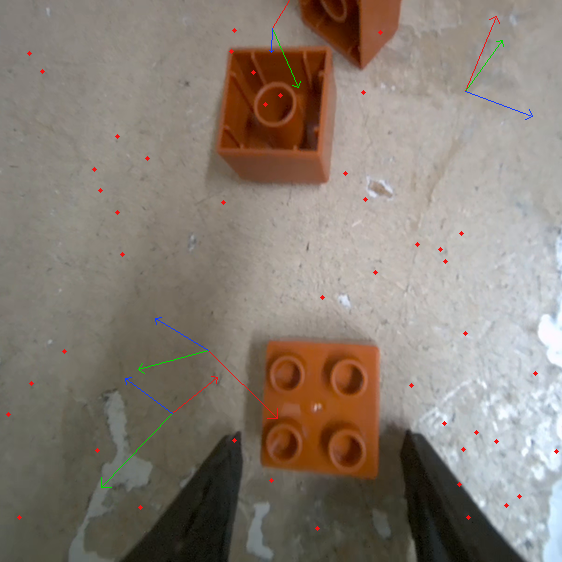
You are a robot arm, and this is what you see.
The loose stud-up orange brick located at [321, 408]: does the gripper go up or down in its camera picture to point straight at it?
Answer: up
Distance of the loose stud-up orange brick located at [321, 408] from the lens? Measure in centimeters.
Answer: 8.4
